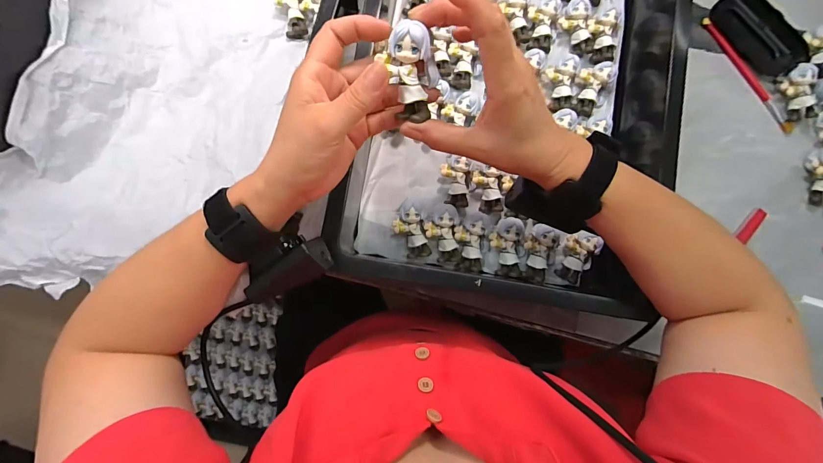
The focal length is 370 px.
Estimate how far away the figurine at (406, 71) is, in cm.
25.2
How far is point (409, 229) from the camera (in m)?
0.381
